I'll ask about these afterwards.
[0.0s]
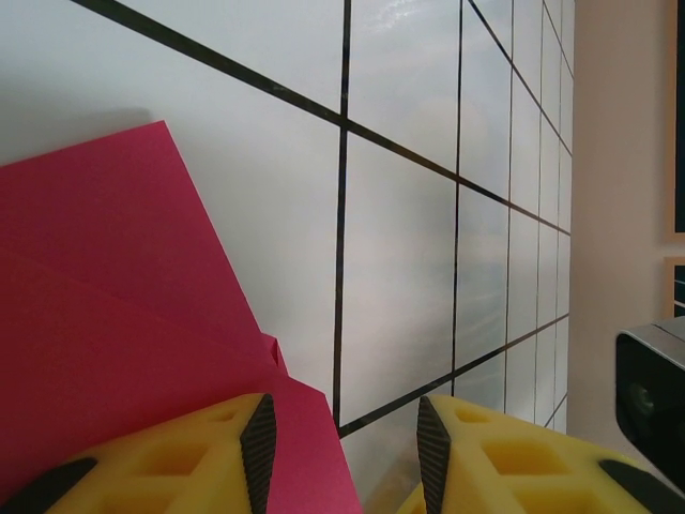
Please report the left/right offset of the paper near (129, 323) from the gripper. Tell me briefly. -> 39 millimeters left, roughly.
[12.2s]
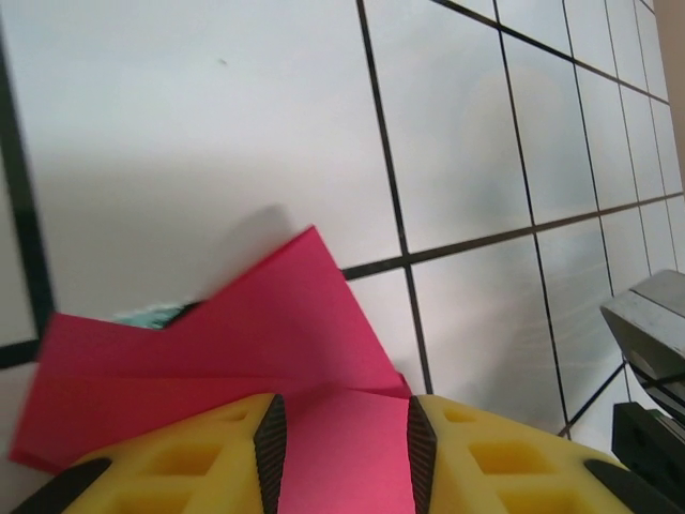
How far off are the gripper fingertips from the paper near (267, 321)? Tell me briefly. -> Around 29 millimeters to the paper near (267, 321).
